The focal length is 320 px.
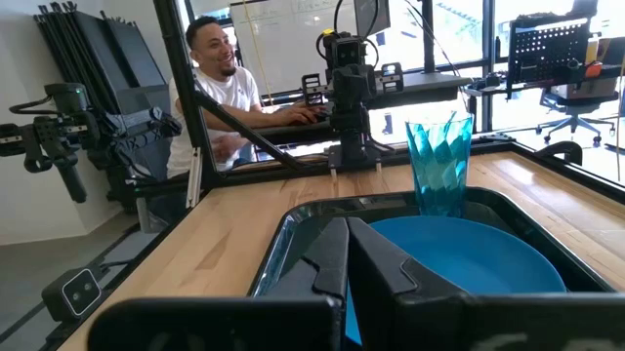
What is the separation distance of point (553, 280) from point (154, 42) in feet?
11.52

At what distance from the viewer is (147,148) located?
3.281ft

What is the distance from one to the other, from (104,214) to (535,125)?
4.47 m

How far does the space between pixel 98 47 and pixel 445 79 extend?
270.5 centimetres

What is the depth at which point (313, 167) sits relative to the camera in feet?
2.53

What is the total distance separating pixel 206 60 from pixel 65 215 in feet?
7.87

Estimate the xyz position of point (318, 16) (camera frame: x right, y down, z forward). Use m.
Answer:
(0.002, -1.489, 2.929)

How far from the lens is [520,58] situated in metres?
2.13

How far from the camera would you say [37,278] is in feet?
6.99

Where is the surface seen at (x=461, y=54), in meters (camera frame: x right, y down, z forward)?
(1.537, -1.318, 3.392)

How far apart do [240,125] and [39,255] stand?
8.974 feet

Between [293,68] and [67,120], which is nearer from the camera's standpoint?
[67,120]

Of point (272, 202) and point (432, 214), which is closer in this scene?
point (432, 214)

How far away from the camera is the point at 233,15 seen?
2917 millimetres

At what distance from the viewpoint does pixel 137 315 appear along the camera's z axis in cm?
3.4

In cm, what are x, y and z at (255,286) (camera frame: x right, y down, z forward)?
(-7.2, 12.6, 36.3)

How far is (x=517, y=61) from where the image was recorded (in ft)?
7.03

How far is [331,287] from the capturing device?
0.06m

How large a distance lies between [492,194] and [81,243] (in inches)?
120.80

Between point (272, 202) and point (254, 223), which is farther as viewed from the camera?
point (272, 202)

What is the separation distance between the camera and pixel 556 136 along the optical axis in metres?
3.25

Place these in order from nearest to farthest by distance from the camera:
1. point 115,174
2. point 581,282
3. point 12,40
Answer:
point 581,282, point 115,174, point 12,40

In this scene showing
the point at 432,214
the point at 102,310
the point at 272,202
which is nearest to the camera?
the point at 102,310
